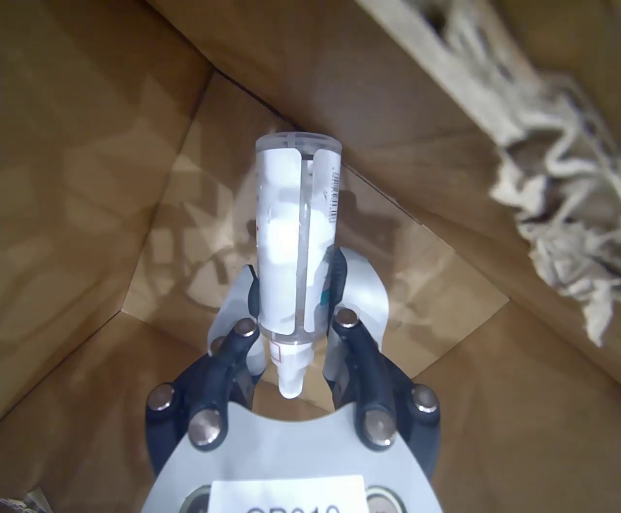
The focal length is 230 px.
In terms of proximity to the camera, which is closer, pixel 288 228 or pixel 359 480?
pixel 359 480

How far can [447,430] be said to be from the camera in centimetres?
18.1

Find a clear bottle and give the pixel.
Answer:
[291, 213]

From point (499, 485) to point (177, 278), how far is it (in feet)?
0.91

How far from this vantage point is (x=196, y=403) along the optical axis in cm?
6.3

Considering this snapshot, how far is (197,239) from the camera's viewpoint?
19.1 cm

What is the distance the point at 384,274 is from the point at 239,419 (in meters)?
0.17

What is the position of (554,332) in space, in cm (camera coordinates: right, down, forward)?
(18.2, 5.3, 15.8)

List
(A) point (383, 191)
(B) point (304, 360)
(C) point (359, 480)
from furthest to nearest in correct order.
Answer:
1. (A) point (383, 191)
2. (B) point (304, 360)
3. (C) point (359, 480)

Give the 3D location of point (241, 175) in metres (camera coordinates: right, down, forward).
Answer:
(-0.045, -0.059, 0.168)

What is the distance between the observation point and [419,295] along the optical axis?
0.21 meters

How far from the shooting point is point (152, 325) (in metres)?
0.23

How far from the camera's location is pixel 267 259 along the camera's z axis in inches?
4.09

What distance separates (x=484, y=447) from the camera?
156 mm

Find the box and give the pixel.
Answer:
(88, 145)

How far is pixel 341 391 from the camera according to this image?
8.0 centimetres

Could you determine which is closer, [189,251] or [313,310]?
[313,310]

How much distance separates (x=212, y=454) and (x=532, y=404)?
0.683 feet

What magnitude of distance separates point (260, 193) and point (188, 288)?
0.15 metres
